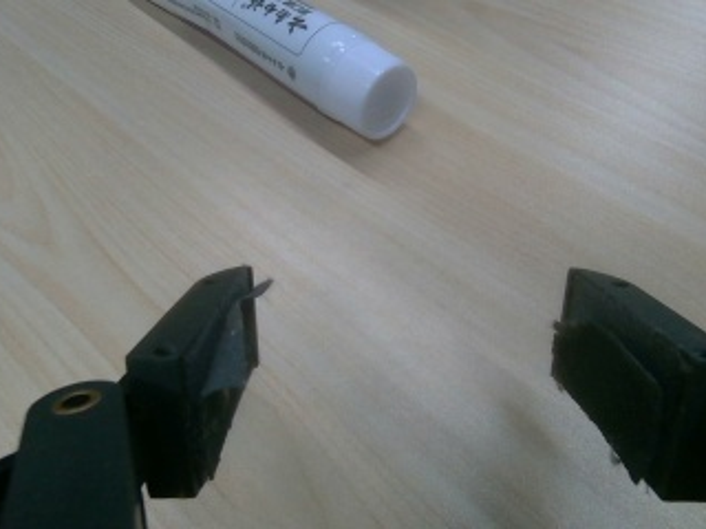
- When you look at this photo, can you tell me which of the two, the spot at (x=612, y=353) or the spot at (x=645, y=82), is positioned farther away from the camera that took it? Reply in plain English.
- Between the spot at (x=612, y=353) and the spot at (x=645, y=82), the object deeper in the scene is the spot at (x=645, y=82).
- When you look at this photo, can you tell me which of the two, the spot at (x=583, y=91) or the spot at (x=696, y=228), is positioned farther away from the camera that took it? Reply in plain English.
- Between the spot at (x=583, y=91) and the spot at (x=696, y=228), the object deeper in the scene is the spot at (x=583, y=91).
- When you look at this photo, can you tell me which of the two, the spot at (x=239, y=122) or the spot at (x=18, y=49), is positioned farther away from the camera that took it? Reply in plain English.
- Between the spot at (x=239, y=122) and the spot at (x=18, y=49), the object deeper in the scene is the spot at (x=18, y=49).
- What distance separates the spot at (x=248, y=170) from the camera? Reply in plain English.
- From where the picture was taken, the spot at (x=248, y=170) is about 17.4 cm away.
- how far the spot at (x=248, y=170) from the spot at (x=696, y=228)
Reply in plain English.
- Between the spot at (x=248, y=170) and the spot at (x=696, y=228), the distance is 15.0 cm.
